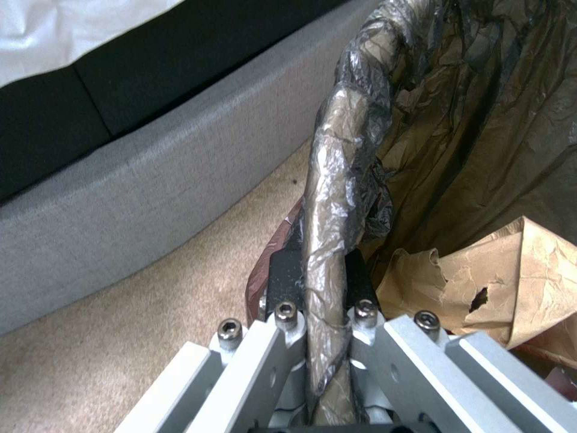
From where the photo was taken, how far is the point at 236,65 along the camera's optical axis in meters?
0.43

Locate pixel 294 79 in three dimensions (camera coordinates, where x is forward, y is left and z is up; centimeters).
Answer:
(47.9, -1.2, 17.0)

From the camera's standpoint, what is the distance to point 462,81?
0.600ft

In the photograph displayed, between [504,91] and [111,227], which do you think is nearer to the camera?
[504,91]

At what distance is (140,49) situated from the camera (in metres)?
0.34

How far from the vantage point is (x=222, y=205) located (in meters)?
0.51

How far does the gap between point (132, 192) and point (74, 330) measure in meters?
0.20

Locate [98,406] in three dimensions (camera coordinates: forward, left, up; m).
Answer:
(0.407, 0.264, -0.196)

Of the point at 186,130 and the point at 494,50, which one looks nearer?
the point at 494,50

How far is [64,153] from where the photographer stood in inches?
14.19

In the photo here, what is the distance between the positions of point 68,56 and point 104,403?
339 mm

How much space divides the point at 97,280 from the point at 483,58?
0.53m

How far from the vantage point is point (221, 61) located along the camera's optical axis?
0.41 meters

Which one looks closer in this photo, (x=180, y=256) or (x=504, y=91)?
(x=504, y=91)

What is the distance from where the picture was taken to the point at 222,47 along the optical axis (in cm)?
40.4

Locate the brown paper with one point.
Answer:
[511,277]

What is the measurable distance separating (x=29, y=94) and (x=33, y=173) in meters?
0.08

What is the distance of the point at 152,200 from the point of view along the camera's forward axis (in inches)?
17.02
